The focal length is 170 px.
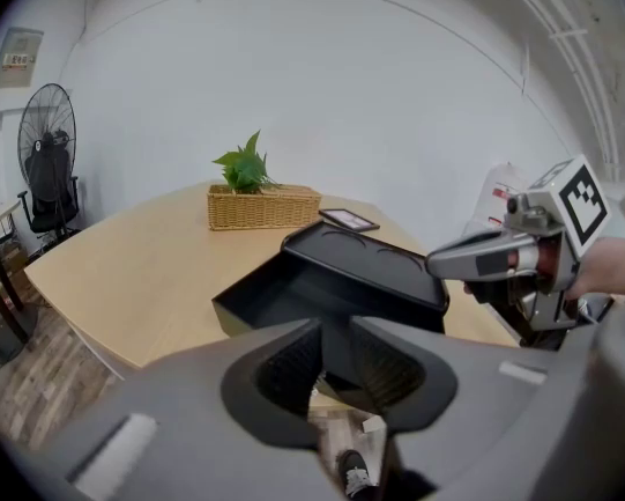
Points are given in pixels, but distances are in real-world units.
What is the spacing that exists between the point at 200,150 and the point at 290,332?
1204 millimetres

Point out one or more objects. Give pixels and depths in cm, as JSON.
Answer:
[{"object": "drawer", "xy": [269, 289], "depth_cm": 26.0}, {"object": "box", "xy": [361, 259], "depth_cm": 25.7}]

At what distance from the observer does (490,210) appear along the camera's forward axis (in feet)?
2.96

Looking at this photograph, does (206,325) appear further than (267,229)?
No

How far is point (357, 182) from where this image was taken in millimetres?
972

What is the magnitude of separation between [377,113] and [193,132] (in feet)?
3.57

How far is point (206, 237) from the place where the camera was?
1.221 feet

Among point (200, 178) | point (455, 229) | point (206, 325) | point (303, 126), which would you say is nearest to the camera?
point (206, 325)

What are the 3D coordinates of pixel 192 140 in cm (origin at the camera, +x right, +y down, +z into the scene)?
(-74.2, -64.2, 83.3)

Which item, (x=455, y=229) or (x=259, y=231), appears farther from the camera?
(x=455, y=229)

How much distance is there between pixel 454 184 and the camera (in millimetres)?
948

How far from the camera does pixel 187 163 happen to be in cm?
90.1

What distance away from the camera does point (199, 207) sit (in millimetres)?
527

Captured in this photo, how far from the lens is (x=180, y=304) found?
21.0 centimetres

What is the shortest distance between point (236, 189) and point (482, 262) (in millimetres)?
497

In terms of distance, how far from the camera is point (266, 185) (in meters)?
0.47

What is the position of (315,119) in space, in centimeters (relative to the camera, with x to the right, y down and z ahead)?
(0.7, -70.9, 80.1)

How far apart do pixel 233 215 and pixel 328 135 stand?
0.75m
